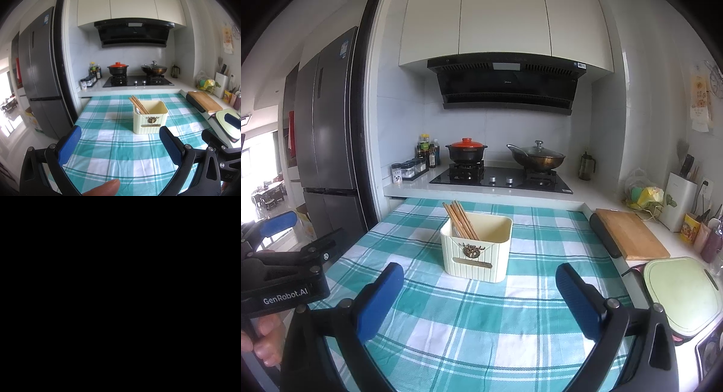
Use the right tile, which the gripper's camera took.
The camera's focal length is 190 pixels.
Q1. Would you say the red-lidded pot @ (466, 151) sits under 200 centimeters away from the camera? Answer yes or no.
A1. yes

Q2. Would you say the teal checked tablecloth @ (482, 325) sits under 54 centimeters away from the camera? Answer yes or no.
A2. yes

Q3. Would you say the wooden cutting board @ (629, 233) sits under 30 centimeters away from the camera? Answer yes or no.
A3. no

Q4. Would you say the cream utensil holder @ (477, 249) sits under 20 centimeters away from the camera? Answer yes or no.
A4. no

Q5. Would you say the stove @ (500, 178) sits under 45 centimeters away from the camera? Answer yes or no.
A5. no

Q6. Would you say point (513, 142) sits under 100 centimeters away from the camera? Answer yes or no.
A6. no

